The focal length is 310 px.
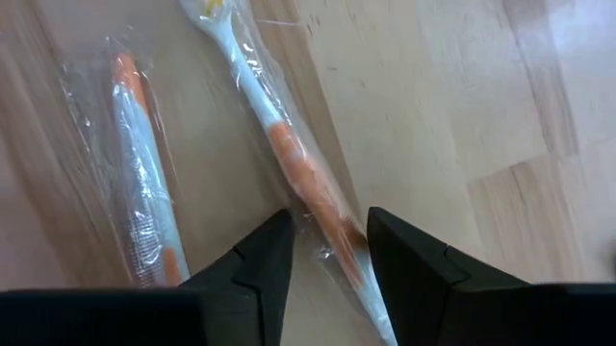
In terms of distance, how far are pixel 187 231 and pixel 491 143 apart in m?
0.12

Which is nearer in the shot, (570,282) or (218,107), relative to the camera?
(218,107)

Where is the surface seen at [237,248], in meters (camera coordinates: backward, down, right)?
(-0.074, 0.019, -0.016)

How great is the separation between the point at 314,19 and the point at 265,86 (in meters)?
0.03

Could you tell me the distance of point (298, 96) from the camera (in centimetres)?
10.5

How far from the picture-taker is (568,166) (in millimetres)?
127

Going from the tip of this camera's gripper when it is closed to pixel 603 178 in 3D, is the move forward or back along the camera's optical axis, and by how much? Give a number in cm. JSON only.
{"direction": "forward", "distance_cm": 2.1}

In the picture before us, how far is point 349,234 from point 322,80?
5.3cm

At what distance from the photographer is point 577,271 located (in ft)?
0.42

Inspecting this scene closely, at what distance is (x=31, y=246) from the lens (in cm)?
9.2

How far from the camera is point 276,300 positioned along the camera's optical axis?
3.06 inches

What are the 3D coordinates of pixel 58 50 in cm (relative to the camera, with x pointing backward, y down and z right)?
(-9.1, -3.5, -7.3)

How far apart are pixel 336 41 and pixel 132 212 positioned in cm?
8.6

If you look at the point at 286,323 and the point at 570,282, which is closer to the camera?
the point at 286,323

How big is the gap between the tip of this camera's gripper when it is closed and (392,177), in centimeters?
2.6

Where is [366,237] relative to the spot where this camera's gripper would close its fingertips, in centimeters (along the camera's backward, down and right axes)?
(-0.1, 0.5, 1.1)

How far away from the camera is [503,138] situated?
121 millimetres

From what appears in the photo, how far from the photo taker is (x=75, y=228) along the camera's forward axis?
9.4 centimetres

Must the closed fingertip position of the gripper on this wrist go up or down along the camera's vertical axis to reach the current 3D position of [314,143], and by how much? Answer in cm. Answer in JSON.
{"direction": "up", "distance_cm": 2.7}

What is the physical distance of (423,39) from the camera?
4.46 inches

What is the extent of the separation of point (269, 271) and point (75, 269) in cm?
6.8

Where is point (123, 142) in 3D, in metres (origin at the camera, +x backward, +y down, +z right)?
(-0.092, -0.008, -0.054)

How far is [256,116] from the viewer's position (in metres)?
0.10

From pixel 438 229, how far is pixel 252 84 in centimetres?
8.4
